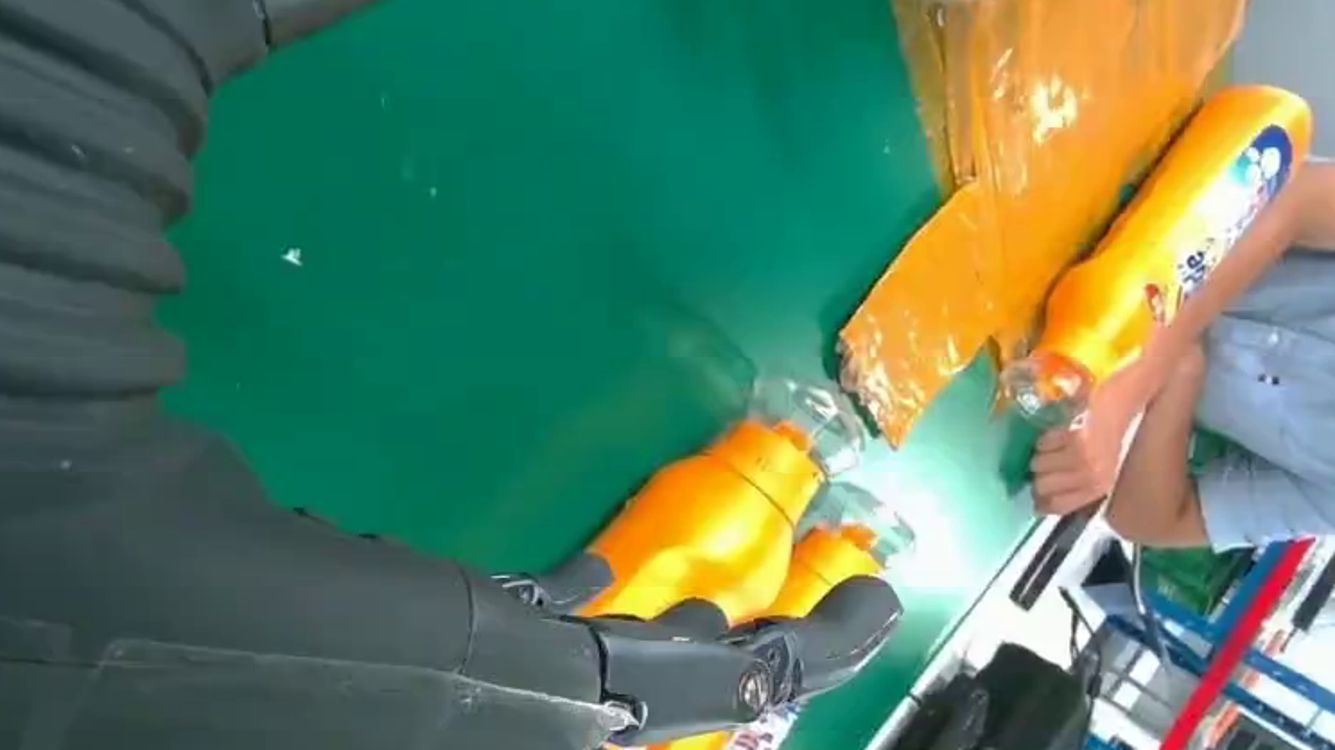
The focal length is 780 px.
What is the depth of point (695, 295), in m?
0.342
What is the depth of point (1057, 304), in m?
0.547
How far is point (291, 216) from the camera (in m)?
0.223
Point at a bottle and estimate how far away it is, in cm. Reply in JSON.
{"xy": [1235, 153], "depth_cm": 53.7}
